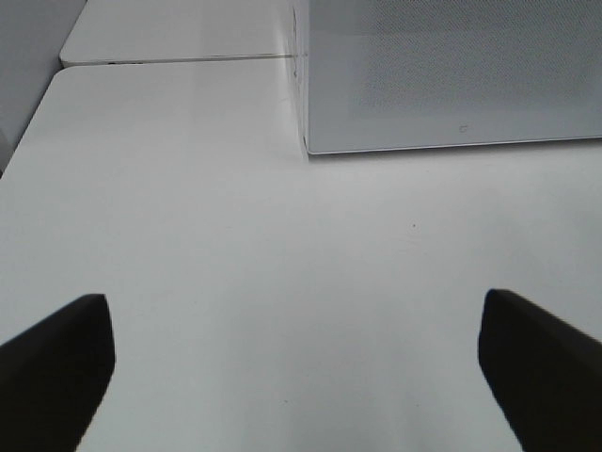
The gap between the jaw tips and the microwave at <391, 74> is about 38 centimeters.
